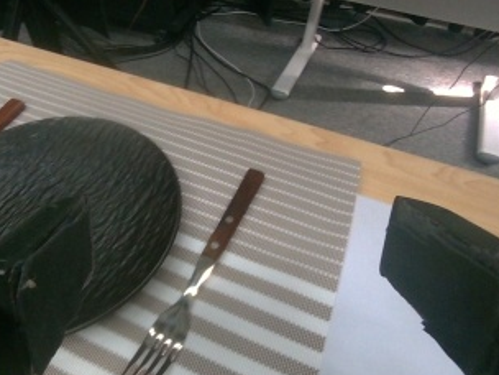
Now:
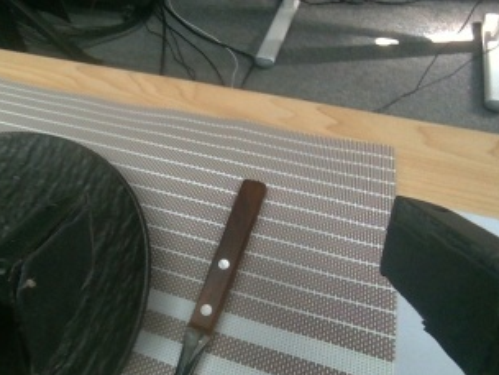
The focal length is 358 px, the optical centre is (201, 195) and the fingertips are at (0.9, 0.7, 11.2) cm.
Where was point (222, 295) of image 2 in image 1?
[225, 239]
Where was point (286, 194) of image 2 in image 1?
[277, 183]
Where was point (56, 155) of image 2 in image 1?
[118, 136]
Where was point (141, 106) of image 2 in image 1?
[177, 111]
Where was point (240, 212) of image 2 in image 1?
[244, 189]
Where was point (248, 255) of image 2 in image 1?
[246, 219]
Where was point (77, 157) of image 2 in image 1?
[134, 139]
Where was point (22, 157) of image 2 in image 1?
[94, 135]
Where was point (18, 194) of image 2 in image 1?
[89, 160]
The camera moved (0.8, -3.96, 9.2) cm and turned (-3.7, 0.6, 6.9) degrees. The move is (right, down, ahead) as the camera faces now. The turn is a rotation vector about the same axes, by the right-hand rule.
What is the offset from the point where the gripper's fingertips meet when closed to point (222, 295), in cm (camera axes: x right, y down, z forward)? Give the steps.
Same point in image 1: (225, 239)
Lens distortion: small
With the camera's turn undone = (225, 239) rotated by (3.7, -0.6, -6.9) degrees = (225, 213)
Shift in y = 213 - 295 = -82 px
Pixels from centre = 213 - 195 = 18 px
Depth = (focal length * move down - pixels from centre * move ahead) / shift = (358 * (-3.96) - 18 * 9.2) / (-82) = (-1417.68 - 165.6) / (-82) = -1583.28 / (-82) = 19.3 cm
Right of the camera = (x - centre x) * depth / focal length = (222 - 201) * 19.3 / 358 = 1.1 cm
Down from the camera = (y - centre y) * depth / focal length = (295 - 195) * 19.3 / 358 = 5.4 cm
Offset = (right, down, depth) - fingertips = (1.1, 5.4, 19.3) - (0.9, 0.7, 11.2) = (0.2, 4.7, 8.1) cm
Between the fingers? no
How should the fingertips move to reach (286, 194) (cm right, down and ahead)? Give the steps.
Same point in image 1: (277, 183)
Lens distortion: small
With the camera's turn undone = (277, 183) rotated by (3.7, -0.6, -6.9) degrees = (270, 151)
Shift in y = 151 - 194 = -43 px
Pixels from centre = 151 - 195 = -44 px
Depth = (focal length * move down - pixels from centre * move ahead) / shift = (358 * (-3.96) - (-44) * 9.2) / (-43) = (-1417.68 - (-404.8)) / (-43) = -1012.88 / (-43) = 23.6 cm
Right of the camera = (x - centre x) * depth / focal length = (286 - 201) * 23.6 / 358 = 5.6 cm
Down from the camera = (y - centre y) * depth / focal length = (194 - 195) * 23.6 / 358 = -0.1 cm
Offset = (right, down, depth) - fingertips = (5.6, -0.1, 23.6) - (0.9, 0.7, 11.2) = (4.7, -0.8, 12.4) cm
Between the fingers? no
